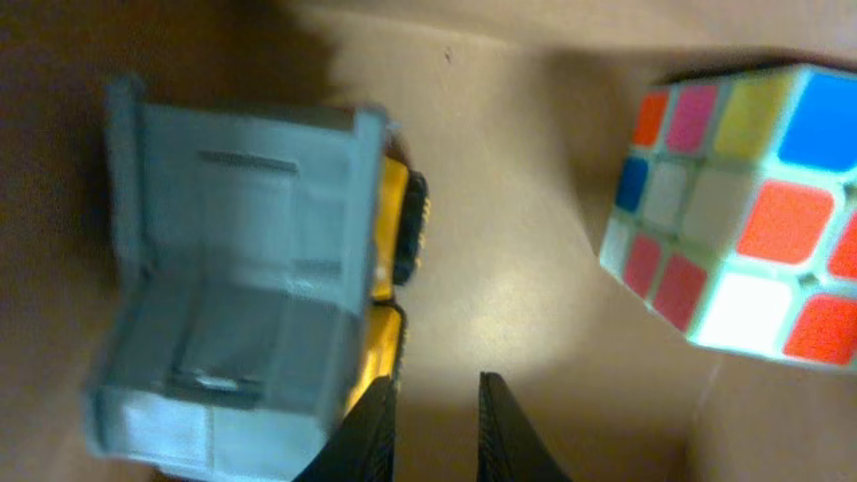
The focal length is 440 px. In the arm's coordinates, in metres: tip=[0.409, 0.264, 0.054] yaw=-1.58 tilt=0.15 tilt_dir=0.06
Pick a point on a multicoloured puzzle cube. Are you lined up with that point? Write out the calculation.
Multicoloured puzzle cube: pixel (730, 245)
Going straight down, the gripper lands at: (427, 291)
Gap right in the image ≈ 0.061 m
Gap up in the image ≈ 0.036 m
Image right, in the arm's axes = (cos(yaw), sin(yaw)) = (cos(-1.58), sin(-1.58)) = (-0.009, -1.000)
Image up, in the arm's axes = (-sin(yaw), cos(yaw)) = (1.000, -0.009)
Move = gap right * image right + gap up * image up = 0.061 * (-0.009, -1.000) + 0.036 * (1.000, -0.009) = (0.035, -0.061) m
Goal = tip + move = (0.409, 0.264) + (0.035, -0.061) = (0.444, 0.203) m
Distance to move = sqrt(0.035^2 + (-0.061)^2) = 0.070 m
Lined up (within 0.02 m)? 0.070 >= 0.02, so no
